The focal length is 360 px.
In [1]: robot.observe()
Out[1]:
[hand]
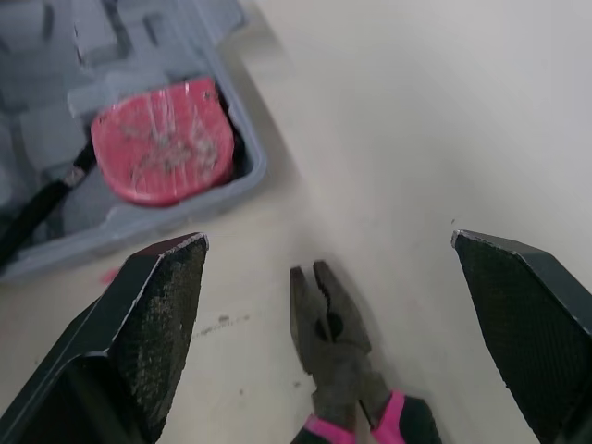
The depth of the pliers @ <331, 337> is 14.4 centimetres.
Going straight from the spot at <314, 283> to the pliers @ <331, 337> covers 2.4 centimetres.
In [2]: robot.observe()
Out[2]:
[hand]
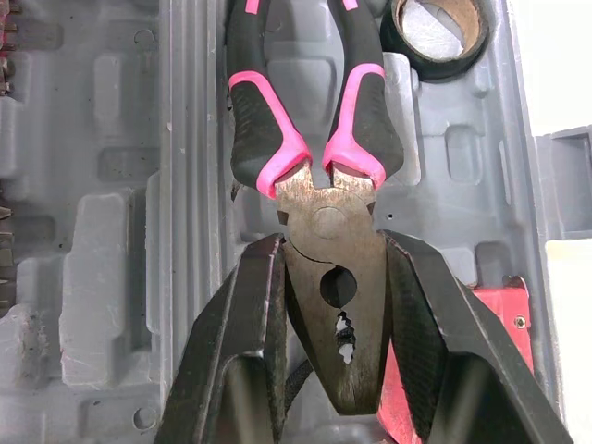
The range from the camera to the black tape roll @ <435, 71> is 14.1 centimetres.
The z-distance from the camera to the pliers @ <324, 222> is 8.9 centimetres.
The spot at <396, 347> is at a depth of 8.4 centimetres.
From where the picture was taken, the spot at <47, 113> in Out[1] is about 18.1 centimetres away.
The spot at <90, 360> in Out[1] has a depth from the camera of 5.4 centimetres.
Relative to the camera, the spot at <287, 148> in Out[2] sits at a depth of 9.5 centimetres.
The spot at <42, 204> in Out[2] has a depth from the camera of 13.0 centimetres.
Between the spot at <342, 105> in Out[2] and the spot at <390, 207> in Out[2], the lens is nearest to the spot at <342, 105> in Out[2].
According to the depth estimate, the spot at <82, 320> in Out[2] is 11.8 centimetres from the camera.
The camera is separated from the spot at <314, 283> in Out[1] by 15.8 centimetres.
